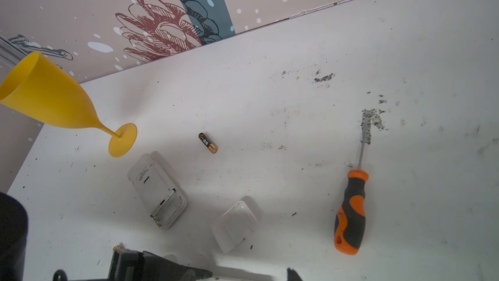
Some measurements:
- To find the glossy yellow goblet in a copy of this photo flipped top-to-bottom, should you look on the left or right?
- left
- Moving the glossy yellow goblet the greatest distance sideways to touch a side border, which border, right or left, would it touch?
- right
